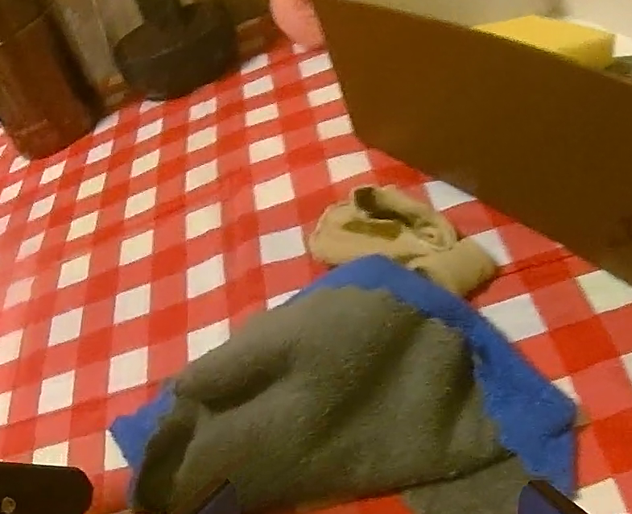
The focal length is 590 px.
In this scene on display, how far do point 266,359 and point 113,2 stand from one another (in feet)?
1.401

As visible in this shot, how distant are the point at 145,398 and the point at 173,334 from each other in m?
0.044

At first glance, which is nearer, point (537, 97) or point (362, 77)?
point (537, 97)

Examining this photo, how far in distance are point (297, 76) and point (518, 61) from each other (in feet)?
0.999

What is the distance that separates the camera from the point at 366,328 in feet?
0.791

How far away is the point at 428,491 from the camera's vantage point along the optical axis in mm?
234

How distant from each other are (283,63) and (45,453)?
15.59 inches

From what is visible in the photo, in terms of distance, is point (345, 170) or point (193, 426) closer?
point (193, 426)

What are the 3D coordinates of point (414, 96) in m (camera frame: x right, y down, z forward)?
(0.054, -0.093, 0.333)

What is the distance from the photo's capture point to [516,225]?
0.326 metres

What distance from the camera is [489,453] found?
229 millimetres

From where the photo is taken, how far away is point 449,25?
0.877 feet

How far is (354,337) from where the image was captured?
0.786ft

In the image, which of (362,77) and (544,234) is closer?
(544,234)

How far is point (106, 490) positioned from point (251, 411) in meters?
0.109

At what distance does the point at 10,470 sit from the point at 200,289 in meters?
0.220

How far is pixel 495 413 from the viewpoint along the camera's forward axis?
23.3 centimetres

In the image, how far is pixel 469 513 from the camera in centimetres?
22.2

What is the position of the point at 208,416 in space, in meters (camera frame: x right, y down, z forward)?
(-0.048, 0.069, 0.258)

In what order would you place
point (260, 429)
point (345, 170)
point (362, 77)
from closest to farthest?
point (260, 429) → point (362, 77) → point (345, 170)

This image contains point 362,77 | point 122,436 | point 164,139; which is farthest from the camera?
point 164,139

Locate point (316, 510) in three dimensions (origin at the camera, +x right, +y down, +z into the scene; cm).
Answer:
(-0.1, 10.9, 24.6)

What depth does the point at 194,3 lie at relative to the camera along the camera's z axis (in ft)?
1.733
